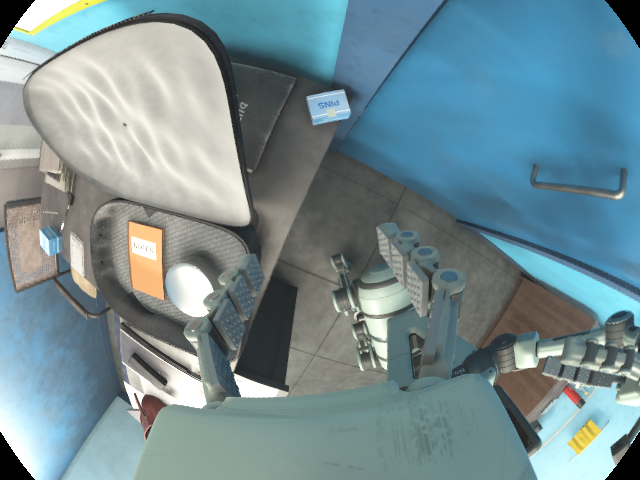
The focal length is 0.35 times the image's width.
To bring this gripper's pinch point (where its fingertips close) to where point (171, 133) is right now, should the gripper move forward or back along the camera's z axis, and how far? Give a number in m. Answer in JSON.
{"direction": "forward", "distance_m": 0.046}

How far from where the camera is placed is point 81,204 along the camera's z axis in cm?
39.7

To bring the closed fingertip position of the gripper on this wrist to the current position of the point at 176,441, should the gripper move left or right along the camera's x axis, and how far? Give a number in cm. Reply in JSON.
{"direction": "left", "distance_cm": 3.0}

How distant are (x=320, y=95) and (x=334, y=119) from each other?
0.05 metres

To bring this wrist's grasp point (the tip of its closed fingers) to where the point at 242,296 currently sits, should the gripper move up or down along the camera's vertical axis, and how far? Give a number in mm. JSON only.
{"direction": "down", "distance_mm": 19}

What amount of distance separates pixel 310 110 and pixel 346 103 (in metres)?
0.07

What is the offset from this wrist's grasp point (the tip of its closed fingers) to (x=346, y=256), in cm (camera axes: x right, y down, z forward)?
(15.0, 7.9, 110.4)

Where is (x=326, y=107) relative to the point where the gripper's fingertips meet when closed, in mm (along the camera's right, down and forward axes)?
(13, -248, 201)

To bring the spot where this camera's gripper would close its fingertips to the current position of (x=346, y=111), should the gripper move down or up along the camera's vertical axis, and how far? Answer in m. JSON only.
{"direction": "up", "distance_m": 0.242}

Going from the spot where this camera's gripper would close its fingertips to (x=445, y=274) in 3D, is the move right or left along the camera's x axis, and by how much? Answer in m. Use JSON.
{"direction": "right", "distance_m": 0.054}

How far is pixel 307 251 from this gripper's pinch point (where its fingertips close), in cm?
109.4

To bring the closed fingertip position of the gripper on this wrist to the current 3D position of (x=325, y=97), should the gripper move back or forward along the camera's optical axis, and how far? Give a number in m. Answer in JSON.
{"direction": "forward", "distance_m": 0.196}

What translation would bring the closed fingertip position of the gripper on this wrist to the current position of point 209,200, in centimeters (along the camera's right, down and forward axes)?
(-17.1, -7.6, 16.9)

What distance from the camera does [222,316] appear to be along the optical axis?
9.8 centimetres

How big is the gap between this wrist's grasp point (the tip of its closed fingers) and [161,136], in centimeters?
24.5

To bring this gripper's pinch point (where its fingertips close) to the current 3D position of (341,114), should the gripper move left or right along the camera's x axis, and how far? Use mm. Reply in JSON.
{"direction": "right", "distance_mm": 39}

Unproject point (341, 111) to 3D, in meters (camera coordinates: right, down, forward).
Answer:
(0.038, -0.228, 0.353)

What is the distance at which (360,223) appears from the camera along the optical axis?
3.971 ft

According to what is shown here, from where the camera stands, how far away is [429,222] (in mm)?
1219

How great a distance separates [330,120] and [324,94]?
5.2cm
